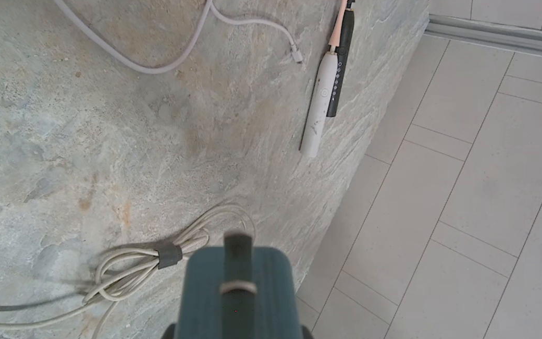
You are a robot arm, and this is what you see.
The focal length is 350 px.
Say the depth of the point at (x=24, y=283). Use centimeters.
24.1 cm.
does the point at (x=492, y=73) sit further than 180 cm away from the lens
No.
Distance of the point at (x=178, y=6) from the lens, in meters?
0.253 m.
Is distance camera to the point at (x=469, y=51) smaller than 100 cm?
Yes.
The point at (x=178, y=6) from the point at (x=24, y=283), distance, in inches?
8.6 in.
